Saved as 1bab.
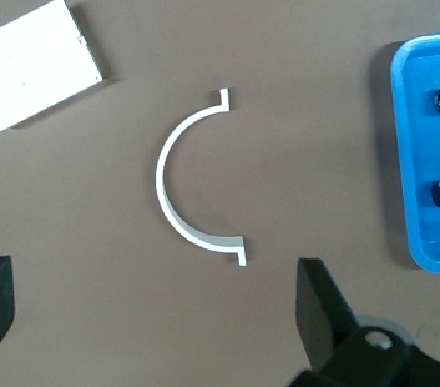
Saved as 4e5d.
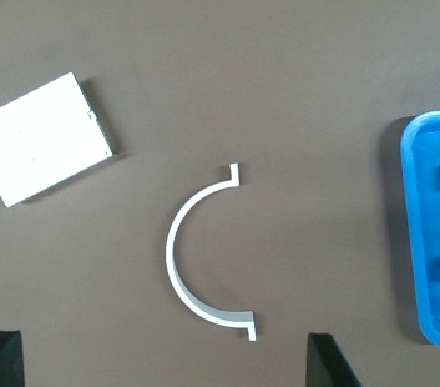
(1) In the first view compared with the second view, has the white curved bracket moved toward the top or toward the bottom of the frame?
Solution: Toward the top.
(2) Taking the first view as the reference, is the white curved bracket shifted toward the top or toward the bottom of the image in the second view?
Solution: Toward the bottom.
